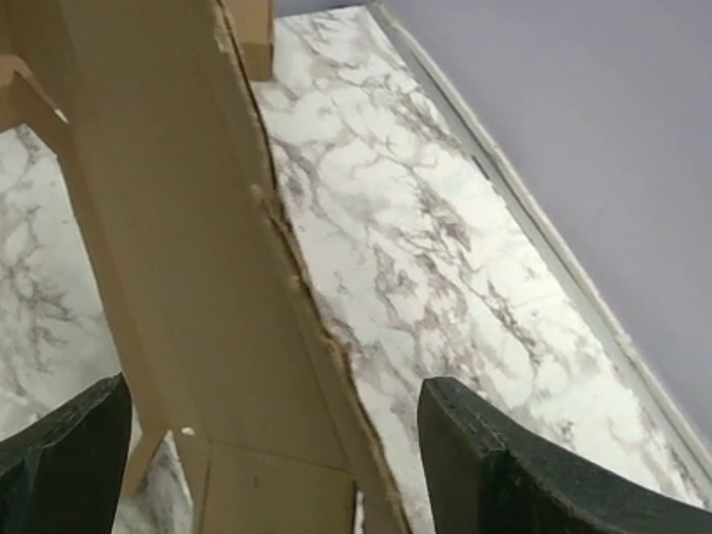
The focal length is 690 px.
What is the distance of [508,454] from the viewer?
0.321 ft

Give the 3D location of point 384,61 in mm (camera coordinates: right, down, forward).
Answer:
(36, -267, 918)

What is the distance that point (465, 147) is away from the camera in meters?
0.837

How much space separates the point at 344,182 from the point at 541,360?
0.935 ft

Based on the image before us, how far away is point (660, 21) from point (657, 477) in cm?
39.0

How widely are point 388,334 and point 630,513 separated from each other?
585 millimetres

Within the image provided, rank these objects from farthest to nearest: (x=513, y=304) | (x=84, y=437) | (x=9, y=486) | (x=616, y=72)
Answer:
(x=513, y=304) > (x=616, y=72) > (x=84, y=437) > (x=9, y=486)

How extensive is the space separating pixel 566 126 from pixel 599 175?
65 millimetres

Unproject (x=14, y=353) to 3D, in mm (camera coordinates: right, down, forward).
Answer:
(-306, 77, 590)

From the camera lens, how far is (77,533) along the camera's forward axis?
0.108 meters

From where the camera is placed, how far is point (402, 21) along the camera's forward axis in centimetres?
97.7

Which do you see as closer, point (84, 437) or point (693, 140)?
point (84, 437)

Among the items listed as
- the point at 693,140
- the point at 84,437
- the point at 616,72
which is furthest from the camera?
the point at 616,72

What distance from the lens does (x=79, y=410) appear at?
115mm

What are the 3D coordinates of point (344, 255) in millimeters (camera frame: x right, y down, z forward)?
(-13, -11, 711)

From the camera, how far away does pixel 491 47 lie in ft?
2.672

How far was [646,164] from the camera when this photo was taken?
647 mm

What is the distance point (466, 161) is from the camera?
82.3cm

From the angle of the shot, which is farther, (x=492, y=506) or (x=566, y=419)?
(x=566, y=419)

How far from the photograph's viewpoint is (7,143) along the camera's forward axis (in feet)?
2.420

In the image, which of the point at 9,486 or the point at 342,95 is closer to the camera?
the point at 9,486

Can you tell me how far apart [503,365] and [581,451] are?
0.102 metres

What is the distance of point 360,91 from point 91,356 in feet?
1.549
